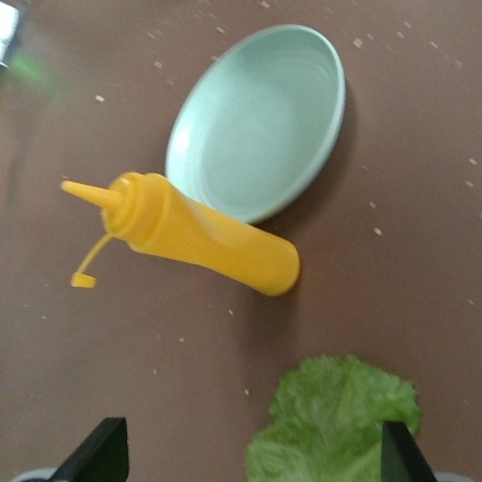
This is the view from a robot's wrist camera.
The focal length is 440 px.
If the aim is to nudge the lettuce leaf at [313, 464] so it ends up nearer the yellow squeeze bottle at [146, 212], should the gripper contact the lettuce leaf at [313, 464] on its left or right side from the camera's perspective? right
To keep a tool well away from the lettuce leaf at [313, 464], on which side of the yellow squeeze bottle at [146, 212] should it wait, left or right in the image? left
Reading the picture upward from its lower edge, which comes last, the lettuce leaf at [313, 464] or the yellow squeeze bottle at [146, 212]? the yellow squeeze bottle
